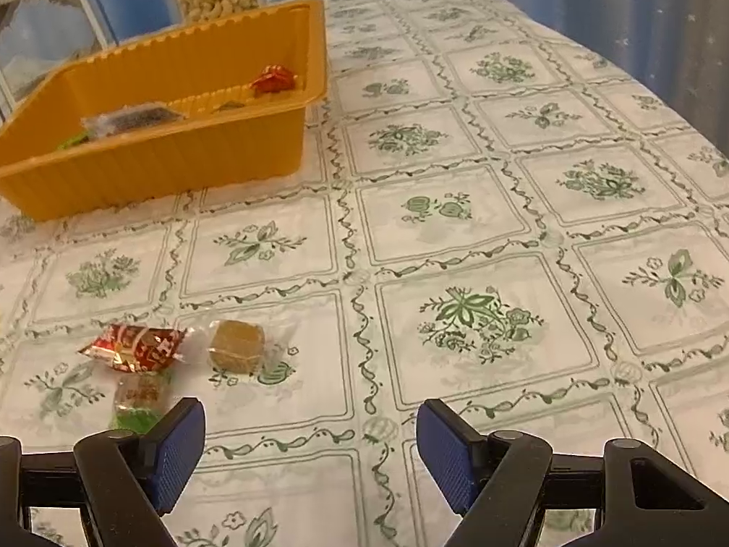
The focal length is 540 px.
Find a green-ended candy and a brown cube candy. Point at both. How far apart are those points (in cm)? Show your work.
Green-ended candy: pixel (139, 401), depth: about 21.3 cm
Brown cube candy: pixel (237, 345), depth: about 23.0 cm
Gap in the image plane: about 4.6 cm
Depth gap = 23.0 - 21.3 = 1.7 cm
Distance = sqrt(gap in the image plane^2 + depth gap^2) = sqrt(4.6^2 + 1.7^2) = 4.9 cm
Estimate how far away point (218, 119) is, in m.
0.29
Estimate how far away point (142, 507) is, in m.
0.07
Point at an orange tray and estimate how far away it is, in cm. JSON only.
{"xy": [159, 163], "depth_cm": 33.1}
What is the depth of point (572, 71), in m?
0.39
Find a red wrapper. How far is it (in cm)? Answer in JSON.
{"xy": [137, 345], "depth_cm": 23.4}
